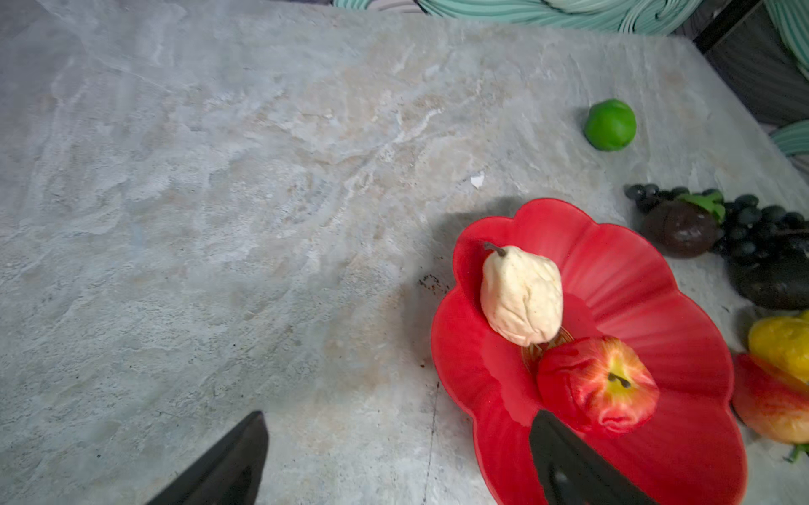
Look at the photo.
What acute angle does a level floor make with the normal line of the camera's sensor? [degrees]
62

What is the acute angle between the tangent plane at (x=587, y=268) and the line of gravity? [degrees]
47

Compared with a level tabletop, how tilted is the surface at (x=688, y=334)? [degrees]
49

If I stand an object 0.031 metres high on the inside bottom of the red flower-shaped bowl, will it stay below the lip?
Yes.

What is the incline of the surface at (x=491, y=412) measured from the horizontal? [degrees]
46

